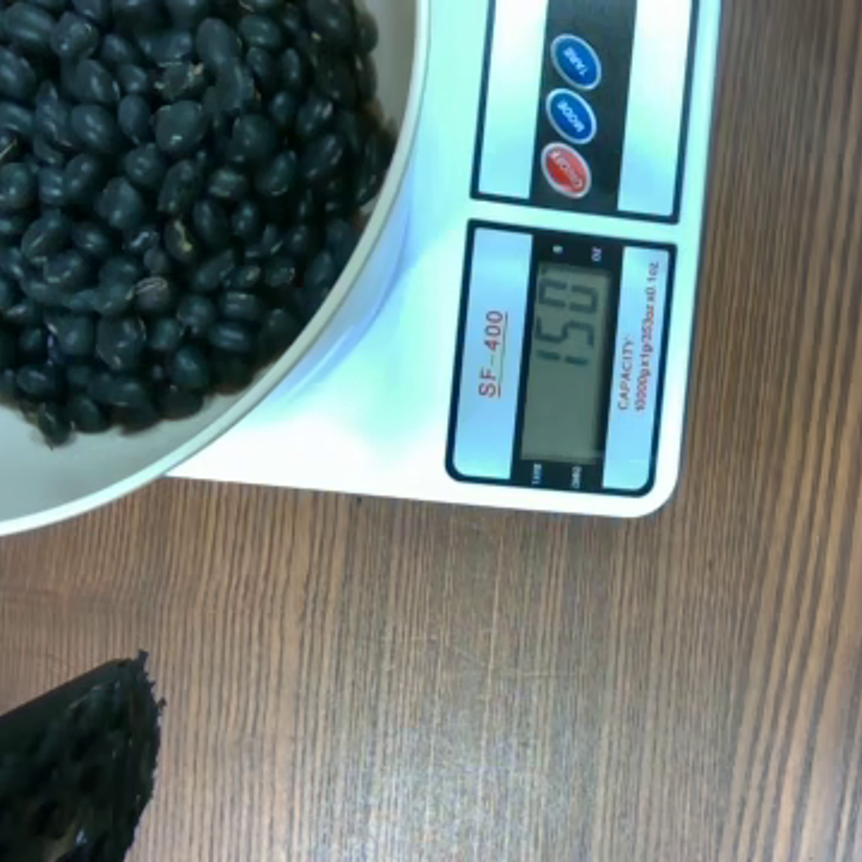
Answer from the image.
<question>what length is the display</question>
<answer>Best guess, 0.051m.</answer>
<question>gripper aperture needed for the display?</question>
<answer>It measures about 0.020m.</answer>
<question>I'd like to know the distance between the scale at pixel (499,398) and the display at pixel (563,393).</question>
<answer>About 0.017m.</answer>
